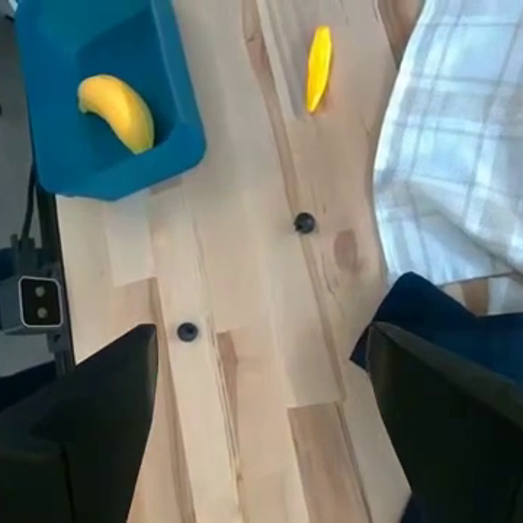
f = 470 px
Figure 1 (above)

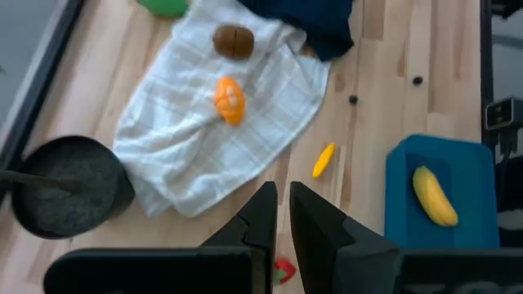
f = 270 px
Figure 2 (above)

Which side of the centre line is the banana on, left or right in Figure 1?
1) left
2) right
1
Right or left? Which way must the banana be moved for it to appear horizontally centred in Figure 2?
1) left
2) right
1
